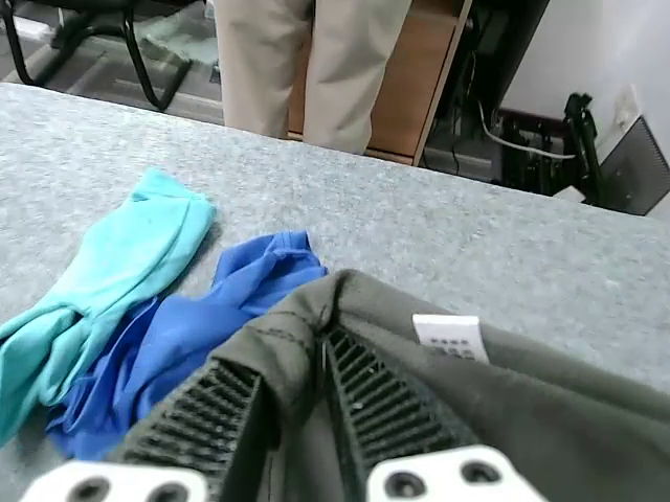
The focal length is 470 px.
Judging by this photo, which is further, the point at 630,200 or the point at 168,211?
the point at 630,200

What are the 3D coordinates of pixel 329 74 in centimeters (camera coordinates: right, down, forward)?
(1.3, -29.1, 81.6)

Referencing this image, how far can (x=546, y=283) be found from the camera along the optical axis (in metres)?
0.419

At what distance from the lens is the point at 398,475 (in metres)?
0.073

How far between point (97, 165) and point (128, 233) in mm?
144

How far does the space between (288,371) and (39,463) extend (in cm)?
30.7

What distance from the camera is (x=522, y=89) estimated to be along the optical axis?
1529 millimetres

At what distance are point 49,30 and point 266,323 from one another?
2088 millimetres

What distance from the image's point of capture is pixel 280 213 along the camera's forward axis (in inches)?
18.35

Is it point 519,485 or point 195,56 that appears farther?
point 195,56

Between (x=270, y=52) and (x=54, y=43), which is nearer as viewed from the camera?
(x=270, y=52)

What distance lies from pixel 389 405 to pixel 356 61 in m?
0.777

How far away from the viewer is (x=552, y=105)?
1523 mm

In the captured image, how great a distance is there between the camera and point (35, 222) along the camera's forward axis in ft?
1.505

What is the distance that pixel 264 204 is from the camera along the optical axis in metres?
0.473

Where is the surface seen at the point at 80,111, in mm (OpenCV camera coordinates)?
(-282, -156, 557)

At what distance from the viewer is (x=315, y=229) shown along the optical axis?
1.490 ft
